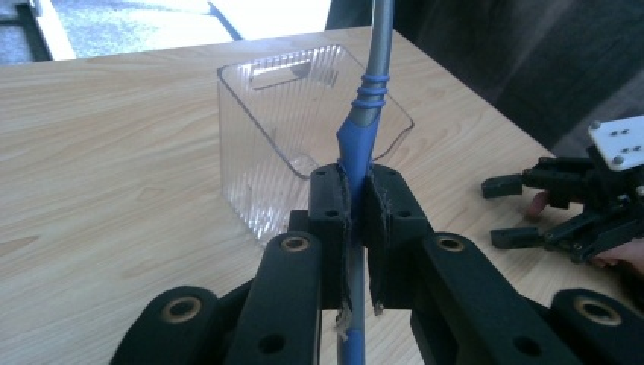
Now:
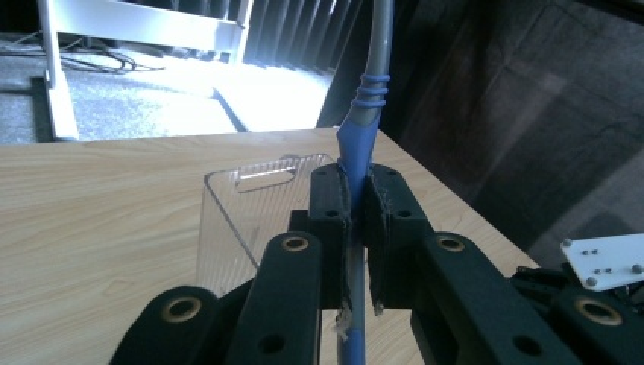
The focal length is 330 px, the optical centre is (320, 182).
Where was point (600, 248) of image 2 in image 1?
[631, 127]
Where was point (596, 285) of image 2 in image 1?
[622, 163]
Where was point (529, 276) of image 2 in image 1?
[550, 165]
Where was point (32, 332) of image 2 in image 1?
[82, 233]
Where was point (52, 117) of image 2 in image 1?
[48, 48]
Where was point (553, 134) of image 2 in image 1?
[588, 23]
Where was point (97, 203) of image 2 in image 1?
[114, 117]
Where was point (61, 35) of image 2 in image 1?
out of view
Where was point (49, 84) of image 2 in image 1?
[36, 11]
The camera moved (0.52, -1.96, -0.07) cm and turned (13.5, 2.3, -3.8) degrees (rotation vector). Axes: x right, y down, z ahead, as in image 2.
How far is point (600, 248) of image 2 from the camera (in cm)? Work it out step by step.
Match in image 1: (631, 127)
Lens distortion: small
With the camera's turn undone = (631, 127) rotated by (-13.5, -2.3, 3.8) degrees = (606, 225)
Shift in y = 225 − 248 = -23 px
Pixels from centre = 225 − 182 = 43 px
Depth = (focal length × move down − pixels from centre × move ahead) ÷ shift = (330 × (-1.96) − 43 × (-0.07)) ÷ (-23) = (-646.8 − (-3.01)) ÷ (-23) = -643.79 ÷ (-23) = 28.0 cm
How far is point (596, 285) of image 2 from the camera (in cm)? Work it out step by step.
Match in image 1: (622, 163)
Lens distortion: small
With the camera's turn undone = (622, 163) rotated by (-13.5, -2.3, 3.8) degrees = (603, 260)
Shift in y = 260 − 285 = -25 px
Pixels from centre = 260 − 182 = 78 px
Depth = (focal length × move down − pixels from centre × move ahead) ÷ shift = (330 × (-1.96) − 78 × (-0.07)) ÷ (-25) = (-646.8 − (-5.46)) ÷ (-25) = -641.34 ÷ (-25) = 25.7 cm
